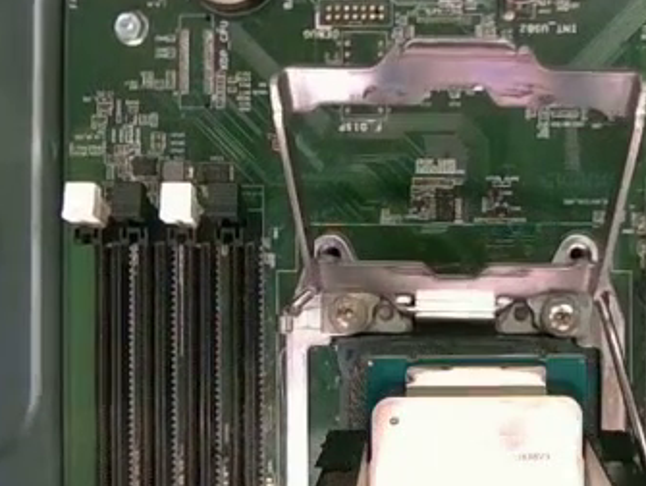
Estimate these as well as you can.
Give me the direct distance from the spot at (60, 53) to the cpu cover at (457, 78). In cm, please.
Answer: It's about 9.2 cm.
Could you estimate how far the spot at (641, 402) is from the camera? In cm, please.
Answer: 16.5 cm.
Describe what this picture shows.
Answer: A green computer motherboard is seen from above, with a processor in its socket, a raised metal retention frame and a row of empty memory slots on the left.
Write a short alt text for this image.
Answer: Green circuit board with an open metal processor frame and black memory slots.
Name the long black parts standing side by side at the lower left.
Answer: Memory (RAM) slots
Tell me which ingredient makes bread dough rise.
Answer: Yeast
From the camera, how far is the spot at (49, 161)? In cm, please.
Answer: The spot at (49, 161) sits about 18.2 cm away.
